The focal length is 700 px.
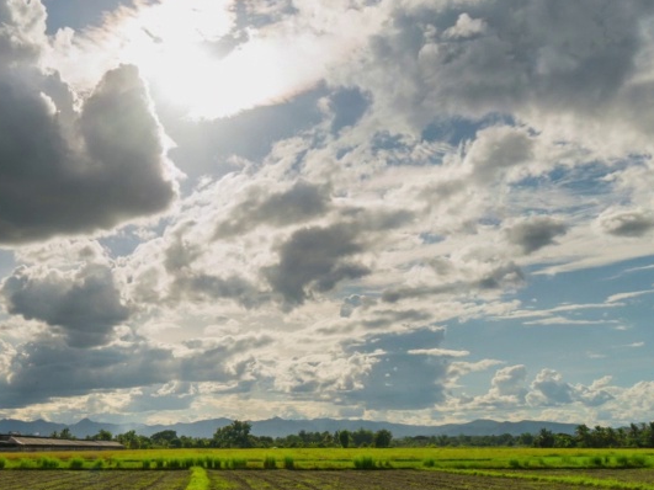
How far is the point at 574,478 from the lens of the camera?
65.1 meters

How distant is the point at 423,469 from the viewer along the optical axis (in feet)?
279

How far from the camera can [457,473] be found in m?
76.4

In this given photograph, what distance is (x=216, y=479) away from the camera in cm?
6263

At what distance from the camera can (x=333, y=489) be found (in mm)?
50832

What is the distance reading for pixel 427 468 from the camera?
87697mm

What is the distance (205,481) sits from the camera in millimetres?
54193
